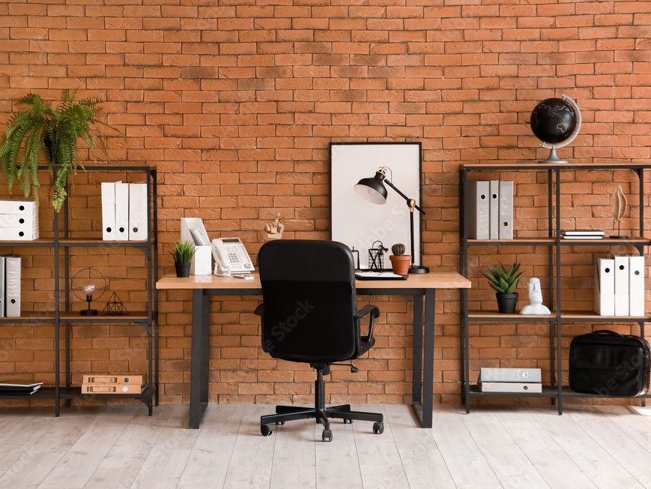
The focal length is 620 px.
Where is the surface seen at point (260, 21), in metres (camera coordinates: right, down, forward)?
(-0.44, -1.50, 4.18)

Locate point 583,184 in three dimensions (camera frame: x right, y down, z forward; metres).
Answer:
(1.75, -0.41, 4.28)

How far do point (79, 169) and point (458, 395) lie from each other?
118 inches

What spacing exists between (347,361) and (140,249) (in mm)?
1614

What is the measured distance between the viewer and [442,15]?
4.22m

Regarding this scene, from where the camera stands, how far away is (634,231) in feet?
14.1

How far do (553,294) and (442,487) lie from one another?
186 cm

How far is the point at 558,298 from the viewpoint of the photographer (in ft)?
13.2

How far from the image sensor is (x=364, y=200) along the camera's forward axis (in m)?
4.21

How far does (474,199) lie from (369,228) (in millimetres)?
708

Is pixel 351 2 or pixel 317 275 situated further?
pixel 351 2

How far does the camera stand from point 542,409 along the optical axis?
4.18 m

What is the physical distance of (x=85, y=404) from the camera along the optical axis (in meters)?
4.20

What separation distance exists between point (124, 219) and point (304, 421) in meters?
1.70

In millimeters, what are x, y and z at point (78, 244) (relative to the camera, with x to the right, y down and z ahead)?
(-1556, 2, 3886)

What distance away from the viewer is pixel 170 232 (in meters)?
4.23

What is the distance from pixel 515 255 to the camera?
14.1 ft

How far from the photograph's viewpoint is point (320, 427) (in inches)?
148

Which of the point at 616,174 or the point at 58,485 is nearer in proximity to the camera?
the point at 58,485

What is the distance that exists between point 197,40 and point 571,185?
8.89ft

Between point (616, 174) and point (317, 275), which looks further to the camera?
point (616, 174)
